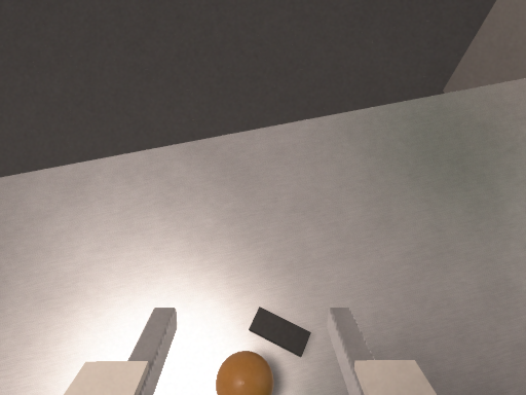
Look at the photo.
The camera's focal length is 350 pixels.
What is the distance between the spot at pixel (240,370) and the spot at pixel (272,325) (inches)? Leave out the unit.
2.7
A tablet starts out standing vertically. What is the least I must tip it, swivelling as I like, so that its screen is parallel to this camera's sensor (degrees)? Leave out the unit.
62
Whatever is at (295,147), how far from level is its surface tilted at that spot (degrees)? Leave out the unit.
0
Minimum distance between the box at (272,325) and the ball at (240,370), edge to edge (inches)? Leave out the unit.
0.8
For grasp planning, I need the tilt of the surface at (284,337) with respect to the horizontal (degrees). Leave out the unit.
0
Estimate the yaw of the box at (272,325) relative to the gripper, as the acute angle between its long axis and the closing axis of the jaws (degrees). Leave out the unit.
26
